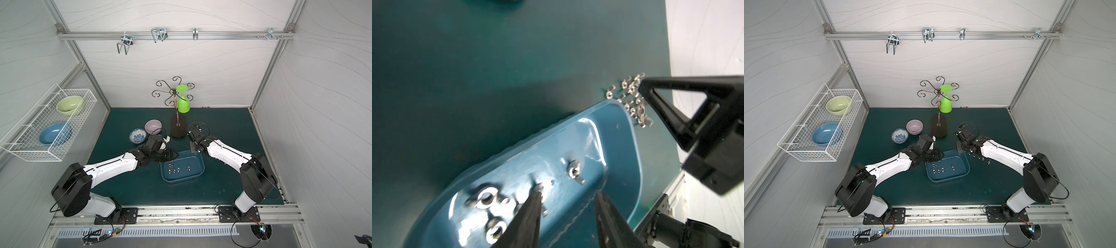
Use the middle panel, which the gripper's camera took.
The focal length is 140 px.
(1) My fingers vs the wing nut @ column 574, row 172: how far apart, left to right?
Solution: 0.007 metres right
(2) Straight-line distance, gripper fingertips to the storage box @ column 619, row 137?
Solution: about 0.156 metres
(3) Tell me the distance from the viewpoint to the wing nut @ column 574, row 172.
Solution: about 0.217 metres
